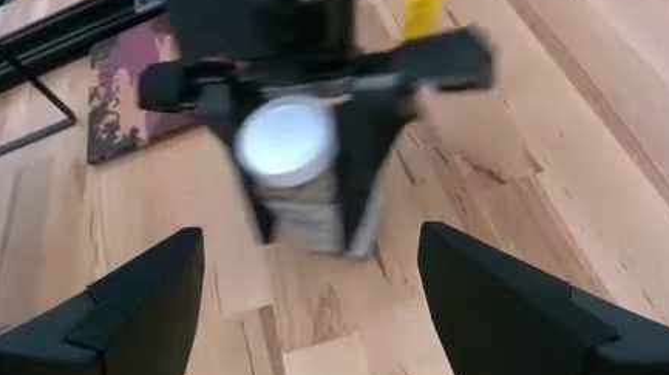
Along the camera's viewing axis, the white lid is 23.8 cm out.
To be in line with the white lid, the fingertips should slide 0.3 cm to the left.
